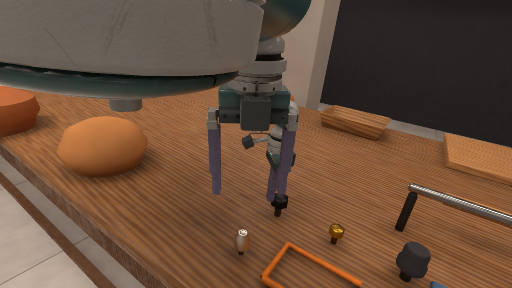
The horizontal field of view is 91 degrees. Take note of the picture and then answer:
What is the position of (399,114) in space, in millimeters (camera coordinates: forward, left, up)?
(4923, -2797, 575)

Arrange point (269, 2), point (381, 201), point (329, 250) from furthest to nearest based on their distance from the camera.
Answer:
1. point (381, 201)
2. point (329, 250)
3. point (269, 2)

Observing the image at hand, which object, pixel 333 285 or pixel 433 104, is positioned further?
pixel 433 104

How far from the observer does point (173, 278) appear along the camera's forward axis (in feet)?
1.752

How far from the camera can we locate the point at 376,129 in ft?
4.424

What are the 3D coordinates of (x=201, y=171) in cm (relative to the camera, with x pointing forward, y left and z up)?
(92.8, 20.0, -10.1)

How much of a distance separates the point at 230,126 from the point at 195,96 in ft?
2.125

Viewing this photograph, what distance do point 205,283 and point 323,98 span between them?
554.0 cm

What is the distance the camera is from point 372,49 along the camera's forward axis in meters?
4.853

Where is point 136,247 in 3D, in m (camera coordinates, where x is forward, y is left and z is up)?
(0.596, 0.282, -0.244)

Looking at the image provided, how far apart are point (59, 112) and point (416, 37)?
5226mm

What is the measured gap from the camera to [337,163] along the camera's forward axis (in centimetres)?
109.7

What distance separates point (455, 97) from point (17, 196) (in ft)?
19.029

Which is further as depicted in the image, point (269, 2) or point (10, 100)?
point (10, 100)

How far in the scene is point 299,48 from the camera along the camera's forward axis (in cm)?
186.2

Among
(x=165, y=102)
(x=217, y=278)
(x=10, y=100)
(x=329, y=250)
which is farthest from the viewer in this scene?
(x=165, y=102)

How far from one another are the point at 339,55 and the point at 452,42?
1851mm

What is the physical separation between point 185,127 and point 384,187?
953 mm

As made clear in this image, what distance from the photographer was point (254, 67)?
0.253 meters

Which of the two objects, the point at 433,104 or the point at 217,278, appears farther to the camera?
the point at 433,104

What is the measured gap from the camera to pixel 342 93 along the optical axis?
5.401 m

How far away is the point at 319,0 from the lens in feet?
5.552

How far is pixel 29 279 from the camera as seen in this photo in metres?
1.365
